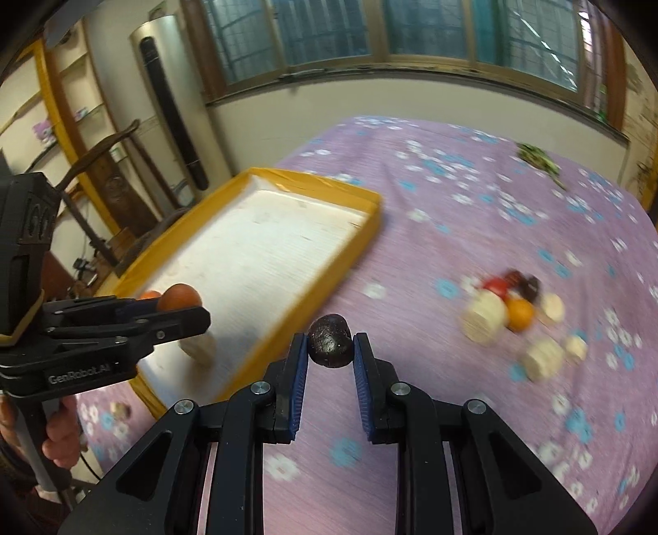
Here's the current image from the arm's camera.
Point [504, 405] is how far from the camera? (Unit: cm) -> 14.1 cm.
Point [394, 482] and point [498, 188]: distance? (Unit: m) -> Approximately 0.402 m.
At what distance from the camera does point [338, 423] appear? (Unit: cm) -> It's roughly 16.4 cm from the lens.
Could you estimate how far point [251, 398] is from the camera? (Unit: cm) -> It's about 7.1 cm away.
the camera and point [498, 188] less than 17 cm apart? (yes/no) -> no
